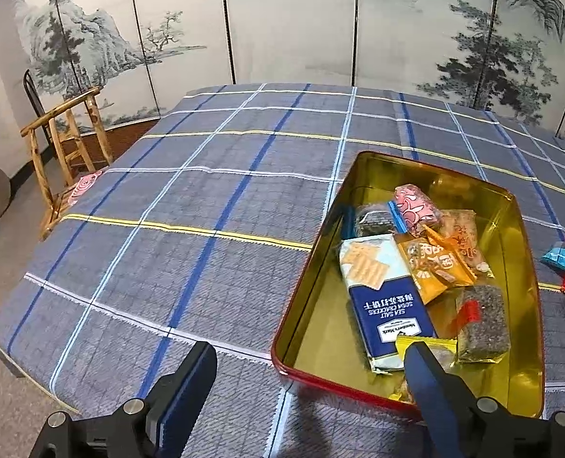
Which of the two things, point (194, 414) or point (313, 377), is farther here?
point (313, 377)

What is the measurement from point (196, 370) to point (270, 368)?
12.0 centimetres

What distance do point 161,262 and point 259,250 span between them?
0.322 ft

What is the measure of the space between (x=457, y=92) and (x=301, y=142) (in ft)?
3.009

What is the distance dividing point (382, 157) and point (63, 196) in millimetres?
1298

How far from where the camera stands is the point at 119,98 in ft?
4.428

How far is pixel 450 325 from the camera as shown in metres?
0.197

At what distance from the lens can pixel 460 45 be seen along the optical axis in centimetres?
78.9

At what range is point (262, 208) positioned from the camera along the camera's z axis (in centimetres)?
31.4

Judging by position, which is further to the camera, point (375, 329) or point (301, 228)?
point (301, 228)

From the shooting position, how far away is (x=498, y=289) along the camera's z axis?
0.606ft

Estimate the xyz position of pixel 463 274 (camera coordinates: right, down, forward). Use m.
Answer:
(0.133, 0.030, 0.187)

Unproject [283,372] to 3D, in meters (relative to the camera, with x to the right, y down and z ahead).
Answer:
(-0.001, 0.077, 0.147)

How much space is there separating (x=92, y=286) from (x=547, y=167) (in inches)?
28.08

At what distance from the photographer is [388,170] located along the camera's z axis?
0.972ft

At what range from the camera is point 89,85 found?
1.284 metres

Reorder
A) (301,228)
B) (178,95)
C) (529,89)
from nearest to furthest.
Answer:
(301,228) → (529,89) → (178,95)

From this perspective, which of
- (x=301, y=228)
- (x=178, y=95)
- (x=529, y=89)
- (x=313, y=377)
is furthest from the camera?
(x=178, y=95)

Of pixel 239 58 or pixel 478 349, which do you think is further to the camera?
pixel 239 58

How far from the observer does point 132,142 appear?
1551mm

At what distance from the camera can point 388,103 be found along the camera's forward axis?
530 mm

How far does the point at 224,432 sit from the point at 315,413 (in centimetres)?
6.4

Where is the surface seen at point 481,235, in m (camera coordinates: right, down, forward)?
(0.208, 0.001, 0.262)
